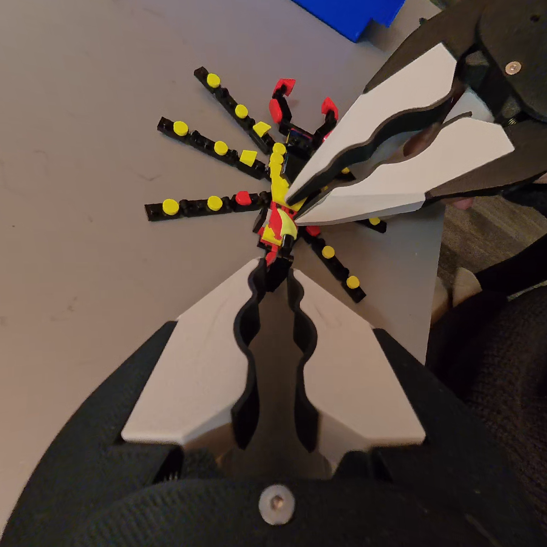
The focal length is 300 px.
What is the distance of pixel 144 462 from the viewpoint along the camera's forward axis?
0.189 feet

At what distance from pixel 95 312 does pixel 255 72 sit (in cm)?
21.1

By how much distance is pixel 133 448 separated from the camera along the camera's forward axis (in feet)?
0.197

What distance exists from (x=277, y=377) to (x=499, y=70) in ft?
0.573

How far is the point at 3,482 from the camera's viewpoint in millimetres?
103

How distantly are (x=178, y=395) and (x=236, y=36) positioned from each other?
27.9cm

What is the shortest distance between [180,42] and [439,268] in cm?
136.5

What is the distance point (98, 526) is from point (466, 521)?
0.196 ft

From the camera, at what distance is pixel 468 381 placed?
0.605ft

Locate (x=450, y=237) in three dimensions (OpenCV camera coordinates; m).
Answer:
(0.852, -0.164, 1.444)

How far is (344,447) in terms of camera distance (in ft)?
0.211

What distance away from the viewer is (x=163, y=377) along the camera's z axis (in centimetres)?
7.7

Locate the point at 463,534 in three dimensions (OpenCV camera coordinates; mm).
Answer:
(29, 40, 43)

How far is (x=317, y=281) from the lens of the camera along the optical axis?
18.8 centimetres

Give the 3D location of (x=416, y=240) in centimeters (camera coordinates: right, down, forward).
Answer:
(11.3, -2.4, 23.7)

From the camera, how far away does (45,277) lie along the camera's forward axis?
0.446 feet

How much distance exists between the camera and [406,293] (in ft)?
0.688
